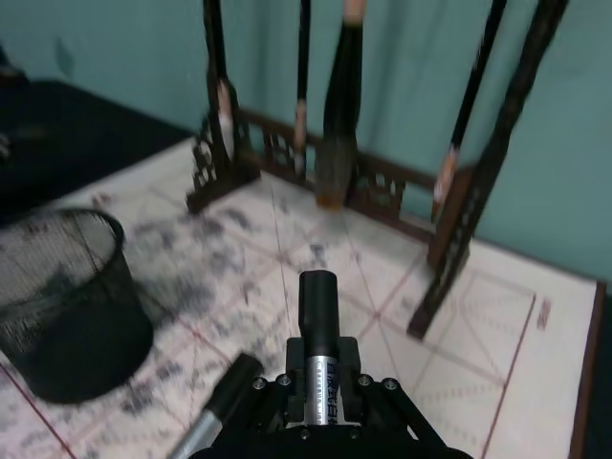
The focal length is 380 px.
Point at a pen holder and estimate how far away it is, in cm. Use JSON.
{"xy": [62, 306], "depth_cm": 18.8}
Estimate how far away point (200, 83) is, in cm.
50.2
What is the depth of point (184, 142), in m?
0.514
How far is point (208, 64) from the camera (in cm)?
32.6
